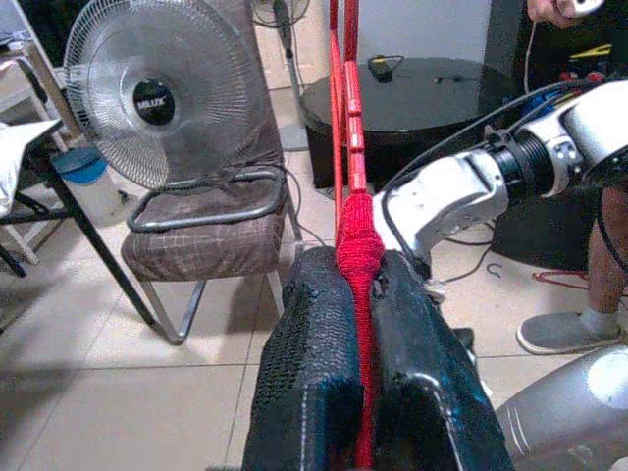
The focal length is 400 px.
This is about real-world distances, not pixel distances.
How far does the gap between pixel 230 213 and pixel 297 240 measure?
477 millimetres

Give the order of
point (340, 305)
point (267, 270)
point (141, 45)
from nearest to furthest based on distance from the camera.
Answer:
point (340, 305) < point (141, 45) < point (267, 270)

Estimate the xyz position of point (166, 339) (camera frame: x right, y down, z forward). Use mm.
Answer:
(-487, 325, 1282)

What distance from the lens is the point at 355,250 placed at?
85mm

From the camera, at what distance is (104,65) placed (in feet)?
2.866

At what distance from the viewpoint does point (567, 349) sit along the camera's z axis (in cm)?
97.3

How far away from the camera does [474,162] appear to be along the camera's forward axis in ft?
1.026

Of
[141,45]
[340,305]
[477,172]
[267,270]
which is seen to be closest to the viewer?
[340,305]

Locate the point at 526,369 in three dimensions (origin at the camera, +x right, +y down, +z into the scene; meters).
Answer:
(0.517, 0.325, 0.982)

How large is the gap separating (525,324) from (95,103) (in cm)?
118.3

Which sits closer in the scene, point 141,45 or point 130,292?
point 141,45

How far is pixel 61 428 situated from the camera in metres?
1.087

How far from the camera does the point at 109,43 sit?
33.75 inches

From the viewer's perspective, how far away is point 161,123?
91.5cm

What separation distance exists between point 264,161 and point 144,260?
439 millimetres

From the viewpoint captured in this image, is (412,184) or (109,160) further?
(109,160)

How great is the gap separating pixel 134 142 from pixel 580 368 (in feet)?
3.156

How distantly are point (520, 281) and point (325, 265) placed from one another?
1.232 metres

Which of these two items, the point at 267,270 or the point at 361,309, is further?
the point at 267,270

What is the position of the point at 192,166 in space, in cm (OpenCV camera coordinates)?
(-31.9, -18.4, 101.9)

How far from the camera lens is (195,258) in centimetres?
103.5

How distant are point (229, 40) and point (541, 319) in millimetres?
1012

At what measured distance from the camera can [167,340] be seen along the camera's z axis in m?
1.277
